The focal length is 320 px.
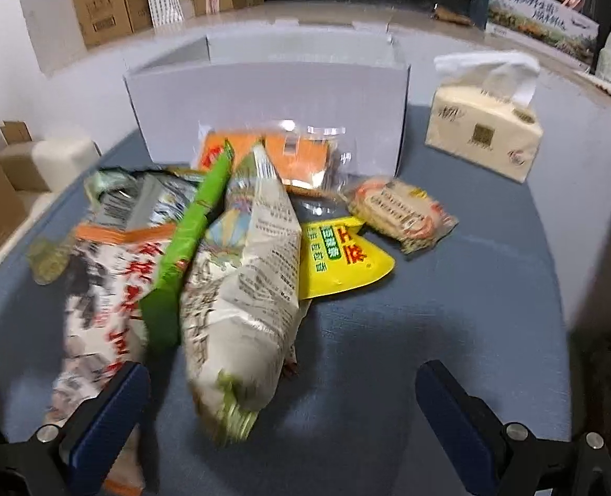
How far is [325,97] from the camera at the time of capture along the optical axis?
26.5 cm

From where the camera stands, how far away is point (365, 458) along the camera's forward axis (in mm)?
148

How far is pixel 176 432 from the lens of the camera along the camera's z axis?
15.7 cm

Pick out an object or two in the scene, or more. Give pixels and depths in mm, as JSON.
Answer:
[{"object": "big pale bag", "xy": [243, 287], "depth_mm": 138}, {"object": "round cake pack", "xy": [400, 214], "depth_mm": 238}, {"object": "tissue box", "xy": [484, 130], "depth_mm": 306}, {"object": "yellow pouch", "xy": [343, 256], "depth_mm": 211}]

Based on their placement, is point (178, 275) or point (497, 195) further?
point (497, 195)

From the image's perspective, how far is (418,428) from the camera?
0.16 m

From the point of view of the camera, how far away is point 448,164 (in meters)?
0.34

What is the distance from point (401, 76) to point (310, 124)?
9.8 centimetres

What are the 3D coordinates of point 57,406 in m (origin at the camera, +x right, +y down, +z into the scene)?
(-0.134, 0.085, 0.120)

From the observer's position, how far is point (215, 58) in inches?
16.94

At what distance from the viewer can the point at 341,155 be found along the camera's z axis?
307 millimetres

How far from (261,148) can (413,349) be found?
0.17m

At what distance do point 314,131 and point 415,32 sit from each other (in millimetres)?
280

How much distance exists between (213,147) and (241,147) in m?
0.03

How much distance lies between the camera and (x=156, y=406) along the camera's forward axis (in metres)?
0.17

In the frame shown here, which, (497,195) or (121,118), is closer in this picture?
(497,195)

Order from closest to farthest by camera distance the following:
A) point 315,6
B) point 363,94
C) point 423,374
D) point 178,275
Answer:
point 423,374, point 178,275, point 363,94, point 315,6

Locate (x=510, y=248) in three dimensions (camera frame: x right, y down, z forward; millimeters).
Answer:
(188, -3, 252)
